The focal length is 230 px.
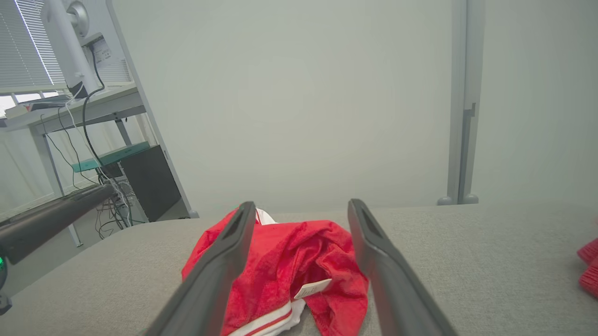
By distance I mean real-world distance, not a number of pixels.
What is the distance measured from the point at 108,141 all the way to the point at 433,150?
329.2cm

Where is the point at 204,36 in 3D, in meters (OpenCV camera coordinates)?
(-0.280, -0.450, 0.673)

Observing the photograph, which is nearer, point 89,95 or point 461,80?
point 461,80

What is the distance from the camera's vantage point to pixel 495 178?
0.63 meters

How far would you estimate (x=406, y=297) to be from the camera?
2.42 inches

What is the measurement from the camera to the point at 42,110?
1.03 m

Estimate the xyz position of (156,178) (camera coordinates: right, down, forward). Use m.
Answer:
(-1.033, -0.071, 1.660)

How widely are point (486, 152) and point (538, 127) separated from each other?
12.6cm

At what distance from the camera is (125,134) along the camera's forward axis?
1717 mm

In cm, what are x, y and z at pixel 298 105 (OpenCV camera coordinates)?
(-0.1, -24.8, 69.0)

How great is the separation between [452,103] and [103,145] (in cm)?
325.4

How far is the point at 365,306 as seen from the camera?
0.746ft

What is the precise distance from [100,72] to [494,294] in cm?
147.1

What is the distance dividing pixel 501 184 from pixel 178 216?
174.5 cm

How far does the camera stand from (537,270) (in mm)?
247

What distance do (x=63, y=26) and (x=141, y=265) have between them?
3.533ft

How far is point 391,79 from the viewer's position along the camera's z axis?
23.75 inches

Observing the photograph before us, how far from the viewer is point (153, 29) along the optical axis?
0.70 metres

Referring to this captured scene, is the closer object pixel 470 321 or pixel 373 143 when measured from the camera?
pixel 470 321

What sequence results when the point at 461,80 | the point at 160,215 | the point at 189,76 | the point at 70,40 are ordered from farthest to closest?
the point at 160,215, the point at 70,40, the point at 189,76, the point at 461,80

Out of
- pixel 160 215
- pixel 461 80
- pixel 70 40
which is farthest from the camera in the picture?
pixel 160 215

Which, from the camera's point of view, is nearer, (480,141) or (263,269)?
(263,269)

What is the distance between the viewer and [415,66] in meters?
0.58
